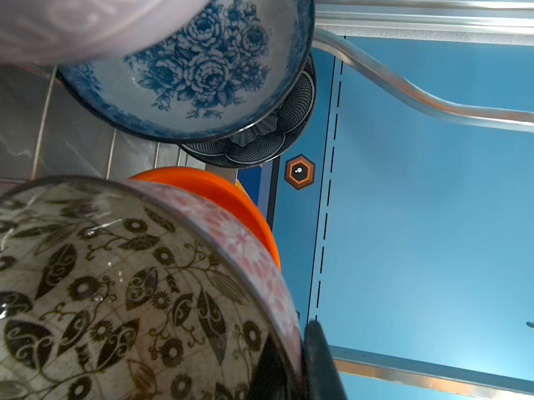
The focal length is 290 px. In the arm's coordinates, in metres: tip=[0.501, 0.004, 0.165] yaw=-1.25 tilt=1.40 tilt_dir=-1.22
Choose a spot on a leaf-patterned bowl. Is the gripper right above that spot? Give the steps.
Leaf-patterned bowl: pixel (124, 304)
Where the gripper would land: (59, 296)
Gap right in the picture ≈ 0.009 m
Gap up in the picture ≈ -0.010 m
Picture right, in the arm's axes = (cos(yaw), sin(yaw)) = (cos(-1.25), sin(-1.25)) = (0.315, -0.949)
Picture up, in the arm's axes = (-sin(yaw), cos(yaw)) = (0.949, 0.315)
Move = gap right * picture right + gap up * picture up = 0.009 * (0.315, -0.949) + (-0.010) * (0.949, 0.315) = (-0.007, -0.012) m
Target = tip + move = (0.501, 0.004) + (-0.007, -0.012) = (0.494, -0.008) m
Length of the move = sqrt((-0.007)^2 + (-0.012)^2) = 0.014 m
Lined up (within 0.02 m)? 0.014 < 0.02, so yes
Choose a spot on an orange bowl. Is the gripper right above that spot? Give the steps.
Orange bowl: pixel (196, 181)
Where the gripper would land: (59, 296)
Gap right in the picture ≈ 0.063 m
Gap up in the picture ≈ 0.015 m
Picture right, in the arm's axes = (cos(yaw), sin(yaw)) = (cos(-1.25), sin(-1.25)) = (0.315, -0.949)
Picture up, in the arm's axes = (-sin(yaw), cos(yaw)) = (0.949, 0.315)
Move = gap right * picture right + gap up * picture up = 0.063 * (0.315, -0.949) + 0.015 * (0.949, 0.315) = (0.034, -0.055) m
Target = tip + move = (0.501, 0.004) + (0.034, -0.055) = (0.535, -0.051) m
Length of the move = sqrt(0.034^2 + (-0.055)^2) = 0.065 m
Lined up (within 0.02 m)? 0.065 >= 0.02, so no
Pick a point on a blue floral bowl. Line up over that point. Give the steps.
Blue floral bowl: pixel (190, 90)
Where the gripper would land: (59, 296)
Gap right in the picture ≈ 0.097 m
Gap up in the picture ≈ 0.052 m
Picture right, in the arm's axes = (cos(yaw), sin(yaw)) = (cos(-1.25), sin(-1.25)) = (0.315, -0.949)
Picture up, in the arm's axes = (-sin(yaw), cos(yaw)) = (0.949, 0.315)
Move = gap right * picture right + gap up * picture up = 0.097 * (0.315, -0.949) + 0.052 * (0.949, 0.315) = (0.080, -0.076) m
Target = tip + move = (0.501, 0.004) + (0.080, -0.076) = (0.581, -0.072) m
Length of the move = sqrt(0.080^2 + (-0.076)^2) = 0.110 m
Lined up before moving (within 0.02 m)? 0.110 >= 0.02, so no
